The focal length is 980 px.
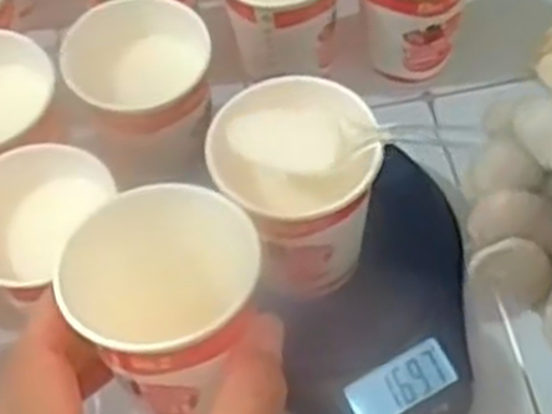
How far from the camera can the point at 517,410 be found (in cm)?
44.9

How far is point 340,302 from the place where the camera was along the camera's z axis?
18.09 inches

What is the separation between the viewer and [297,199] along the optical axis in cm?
39.1

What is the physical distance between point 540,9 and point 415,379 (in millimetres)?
256

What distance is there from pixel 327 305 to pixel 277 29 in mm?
145

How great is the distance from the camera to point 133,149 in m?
0.481

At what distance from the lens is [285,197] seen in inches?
15.48

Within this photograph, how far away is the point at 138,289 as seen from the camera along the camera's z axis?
0.364 metres

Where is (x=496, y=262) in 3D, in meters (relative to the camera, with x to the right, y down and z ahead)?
(0.076, 0.019, 0.330)

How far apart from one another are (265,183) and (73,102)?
0.405ft

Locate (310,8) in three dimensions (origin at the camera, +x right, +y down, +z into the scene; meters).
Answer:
(0.018, -0.100, 0.499)

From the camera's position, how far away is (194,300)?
1.215 ft

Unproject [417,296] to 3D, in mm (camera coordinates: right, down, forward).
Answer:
(67, 42, 461)

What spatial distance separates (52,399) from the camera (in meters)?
0.325

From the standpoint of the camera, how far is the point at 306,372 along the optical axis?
45.4 cm

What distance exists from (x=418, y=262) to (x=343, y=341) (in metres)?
0.051
